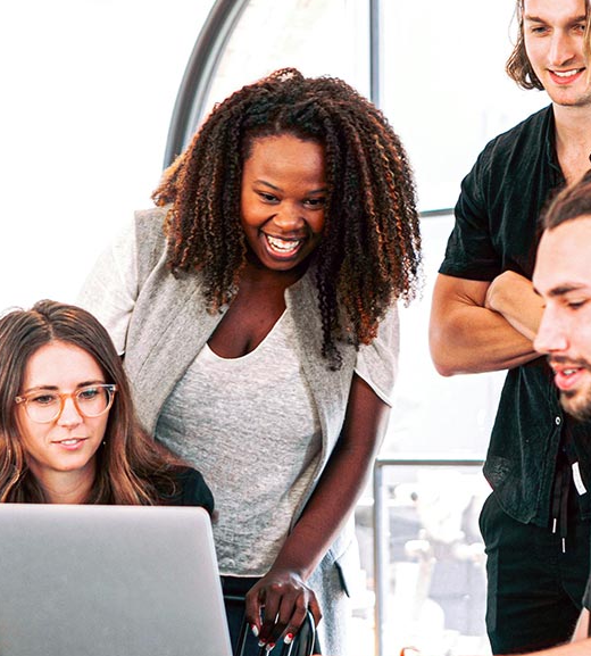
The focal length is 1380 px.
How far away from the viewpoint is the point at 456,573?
4.63m

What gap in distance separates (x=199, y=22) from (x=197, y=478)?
2.90m

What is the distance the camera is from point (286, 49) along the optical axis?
4944 millimetres

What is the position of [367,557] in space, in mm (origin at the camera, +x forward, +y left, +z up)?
(4641, -244, -777)

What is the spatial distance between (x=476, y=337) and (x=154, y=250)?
0.61m

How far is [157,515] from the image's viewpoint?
146 centimetres

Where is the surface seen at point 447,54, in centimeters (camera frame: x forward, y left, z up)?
(456, -50, 91)

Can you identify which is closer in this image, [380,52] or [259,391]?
[259,391]

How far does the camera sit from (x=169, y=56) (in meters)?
4.84

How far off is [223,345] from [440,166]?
235 cm

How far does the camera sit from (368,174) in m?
2.31

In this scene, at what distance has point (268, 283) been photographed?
7.81ft

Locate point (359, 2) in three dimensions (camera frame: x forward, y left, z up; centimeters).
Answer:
(473, -22, 111)

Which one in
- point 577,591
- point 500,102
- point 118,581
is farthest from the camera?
point 500,102

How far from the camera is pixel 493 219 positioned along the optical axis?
218 centimetres

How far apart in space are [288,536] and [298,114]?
0.71 metres

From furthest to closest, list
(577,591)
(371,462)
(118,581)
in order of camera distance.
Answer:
(371,462) → (577,591) → (118,581)

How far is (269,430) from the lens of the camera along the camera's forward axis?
2309 mm

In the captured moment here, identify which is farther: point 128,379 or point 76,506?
point 128,379

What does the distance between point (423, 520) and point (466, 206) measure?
252cm

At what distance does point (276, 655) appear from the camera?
6.85 ft

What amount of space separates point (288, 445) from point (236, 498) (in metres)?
0.12
